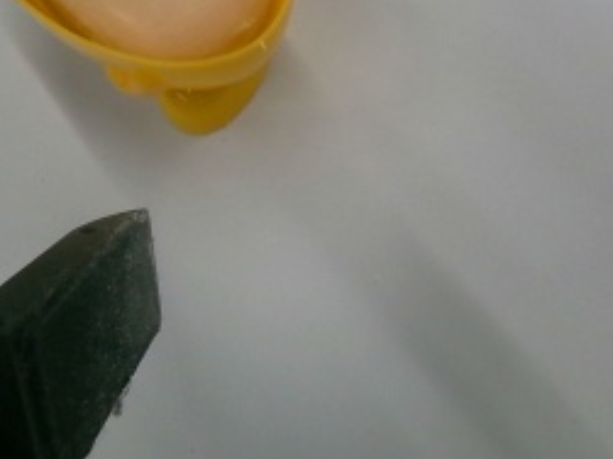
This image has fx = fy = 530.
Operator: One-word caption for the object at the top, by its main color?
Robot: Yellow
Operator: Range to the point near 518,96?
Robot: 17.1 centimeters.
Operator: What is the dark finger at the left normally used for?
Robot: gripping and picking things up
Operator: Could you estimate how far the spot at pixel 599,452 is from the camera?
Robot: 13.8 centimeters.
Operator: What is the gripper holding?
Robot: The gripper doesn't appear to be holding anything.
